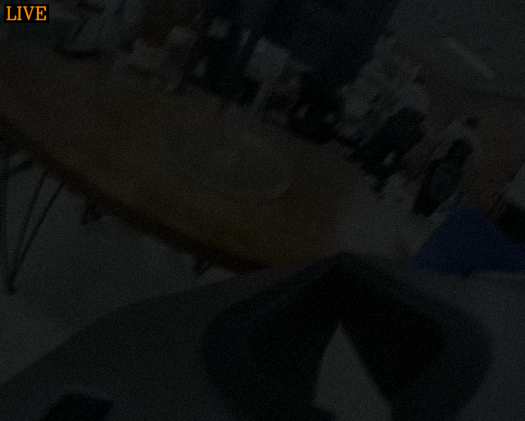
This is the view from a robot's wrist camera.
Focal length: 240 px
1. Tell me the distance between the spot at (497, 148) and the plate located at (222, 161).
4399 millimetres
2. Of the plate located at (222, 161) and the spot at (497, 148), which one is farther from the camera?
The spot at (497, 148)
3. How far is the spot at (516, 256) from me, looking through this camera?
147 millimetres
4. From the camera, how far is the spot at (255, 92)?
2786 millimetres
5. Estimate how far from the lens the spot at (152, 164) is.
339 millimetres
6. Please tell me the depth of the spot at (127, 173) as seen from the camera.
301 millimetres
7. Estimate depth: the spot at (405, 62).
3050 millimetres
